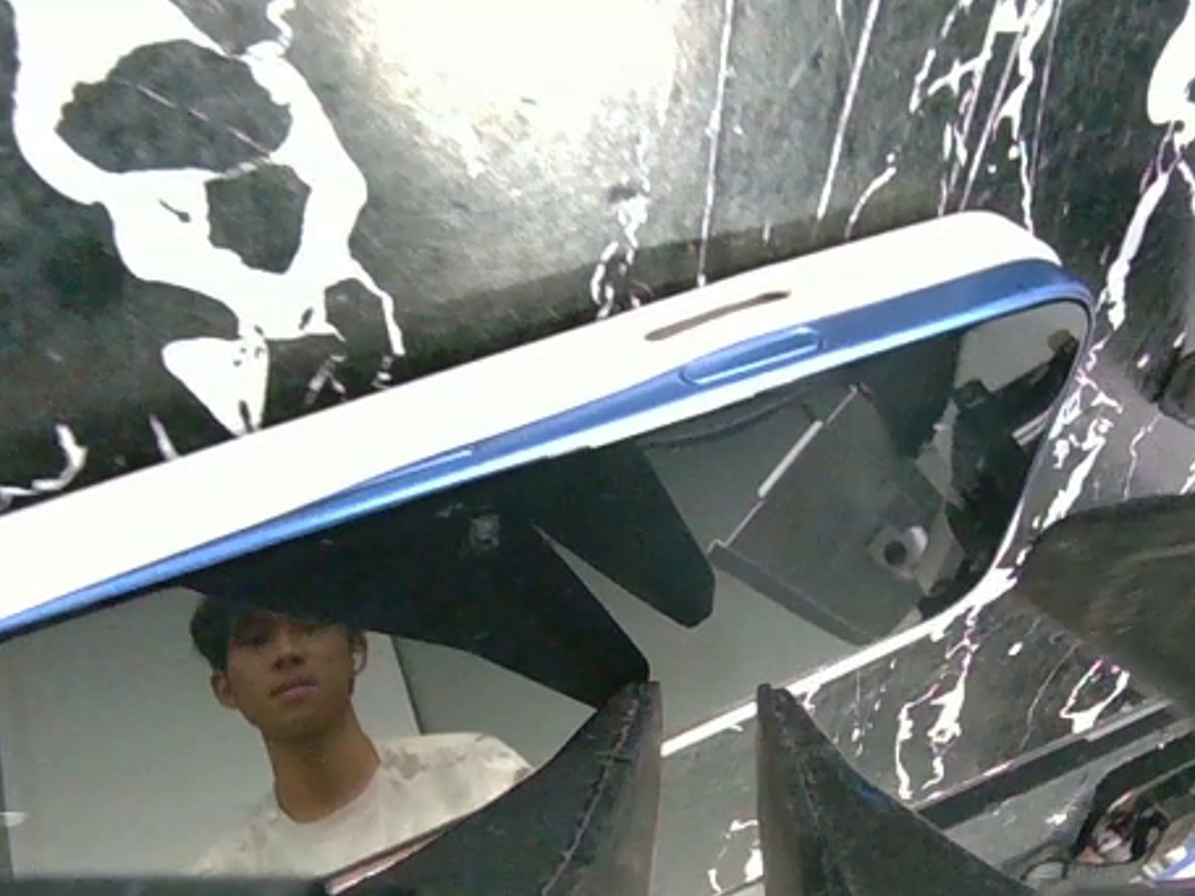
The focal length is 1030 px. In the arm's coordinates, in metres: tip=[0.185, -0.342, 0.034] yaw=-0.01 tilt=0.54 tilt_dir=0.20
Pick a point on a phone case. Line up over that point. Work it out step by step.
Phone case: pixel (420, 428)
Spot straight below the gripper: (683, 679)
Error right in the image ≈ -0.029 m
Error up in the image ≈ 0.056 m
Image right, in the arm's axes = (cos(yaw), sin(yaw)) = (cos(-0.01), sin(-0.01)) = (1.000, -0.010)
Image up, in the arm's axes = (-sin(yaw), cos(yaw)) = (0.010, 1.000)
Move = error right × image right + error up × image up = -0.029 × (1.000, -0.010) + 0.056 × (0.010, 1.000) = (-0.028, 0.056) m
Goal = tip + move = (0.185, -0.342) + (-0.028, 0.056) = (0.157, -0.286) m
Distance to move = √((-0.028)² + 0.056²) = 0.063 m
Lined up before moving (within 0.02 m)? 0.063 ≥ 0.02, so no
